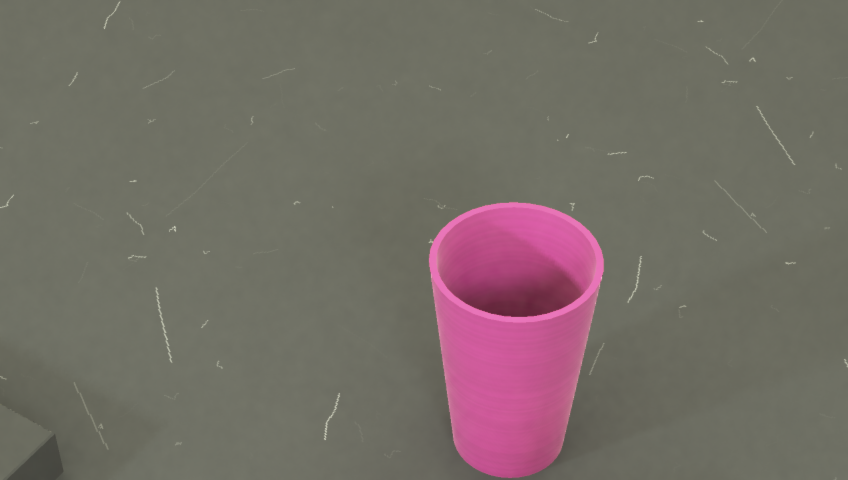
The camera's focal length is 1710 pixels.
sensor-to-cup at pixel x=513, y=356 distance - 694 mm
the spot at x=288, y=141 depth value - 933 mm
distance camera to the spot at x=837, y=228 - 880 mm
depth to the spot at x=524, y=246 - 740 mm
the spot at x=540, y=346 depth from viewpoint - 691 mm
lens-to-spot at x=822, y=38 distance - 1001 mm
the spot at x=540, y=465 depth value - 759 mm
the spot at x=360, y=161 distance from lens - 920 mm
